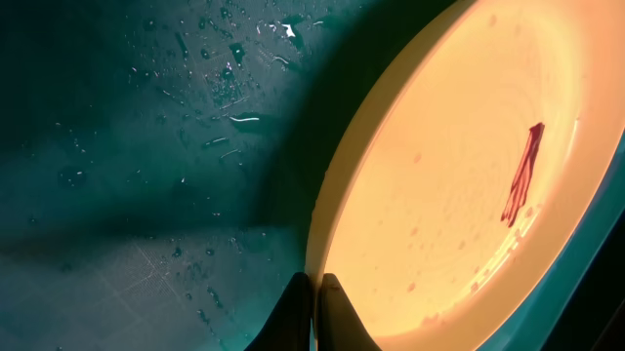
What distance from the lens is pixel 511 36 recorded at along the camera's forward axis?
112mm

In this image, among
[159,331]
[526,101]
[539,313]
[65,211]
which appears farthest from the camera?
[539,313]

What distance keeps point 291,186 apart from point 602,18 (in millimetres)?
146

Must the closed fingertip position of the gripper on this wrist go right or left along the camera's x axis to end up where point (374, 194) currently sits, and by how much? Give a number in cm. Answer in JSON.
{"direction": "right", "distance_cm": 2.2}

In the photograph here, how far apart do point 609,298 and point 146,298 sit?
308 mm

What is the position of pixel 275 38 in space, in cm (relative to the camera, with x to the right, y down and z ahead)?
(-1.1, -4.0, 9.1)

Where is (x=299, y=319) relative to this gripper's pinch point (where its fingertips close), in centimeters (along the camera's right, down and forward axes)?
(-0.2, -0.4, -2.9)

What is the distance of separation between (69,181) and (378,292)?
11.6cm

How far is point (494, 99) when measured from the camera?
12.2cm

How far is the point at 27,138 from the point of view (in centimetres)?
7.3

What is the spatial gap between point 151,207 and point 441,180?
0.104 meters

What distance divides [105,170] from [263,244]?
0.054 m

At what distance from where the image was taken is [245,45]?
8.7 cm

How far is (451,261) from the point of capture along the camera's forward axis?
15.2 centimetres

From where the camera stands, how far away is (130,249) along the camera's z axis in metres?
0.092

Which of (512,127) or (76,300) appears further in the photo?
(512,127)

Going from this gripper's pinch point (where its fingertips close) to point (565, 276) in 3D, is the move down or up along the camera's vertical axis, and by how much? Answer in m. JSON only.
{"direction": "down", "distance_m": 0.043}

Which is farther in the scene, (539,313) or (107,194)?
(539,313)

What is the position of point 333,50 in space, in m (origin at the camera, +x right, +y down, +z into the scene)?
(0.006, -0.040, 0.100)

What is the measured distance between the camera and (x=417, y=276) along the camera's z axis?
0.465 ft

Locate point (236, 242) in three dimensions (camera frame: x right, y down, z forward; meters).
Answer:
(-0.026, 0.022, 0.107)

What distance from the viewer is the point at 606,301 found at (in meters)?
0.234

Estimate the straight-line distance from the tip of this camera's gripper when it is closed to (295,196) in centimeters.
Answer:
3.2

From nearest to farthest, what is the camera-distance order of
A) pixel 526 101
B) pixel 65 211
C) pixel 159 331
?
pixel 65 211 → pixel 159 331 → pixel 526 101

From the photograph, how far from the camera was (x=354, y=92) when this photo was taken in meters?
0.109
